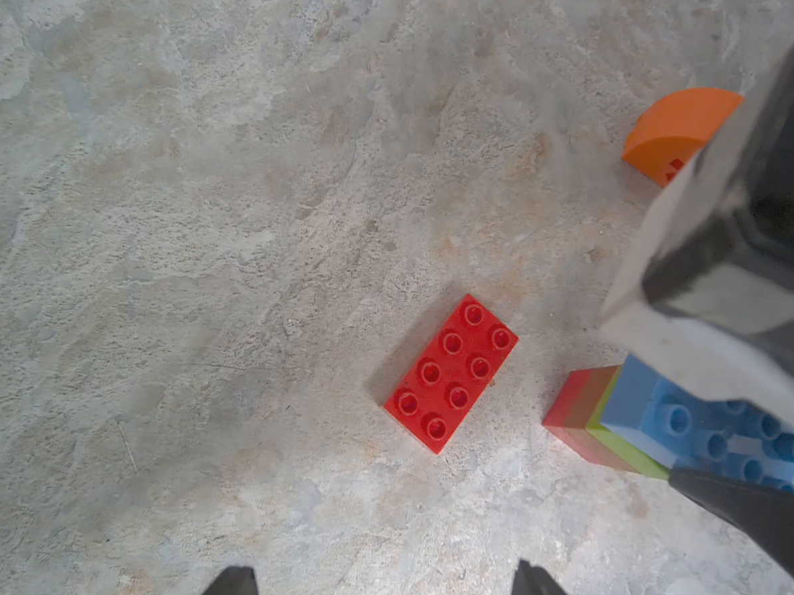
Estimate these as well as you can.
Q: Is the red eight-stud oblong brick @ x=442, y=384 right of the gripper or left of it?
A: right
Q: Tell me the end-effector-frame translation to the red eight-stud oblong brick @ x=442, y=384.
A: right by 0.024 m, down by 0.022 m, forward by 0.103 m
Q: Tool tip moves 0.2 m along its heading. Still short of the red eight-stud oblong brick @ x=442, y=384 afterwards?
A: no
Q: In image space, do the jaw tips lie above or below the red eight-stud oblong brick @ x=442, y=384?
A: below
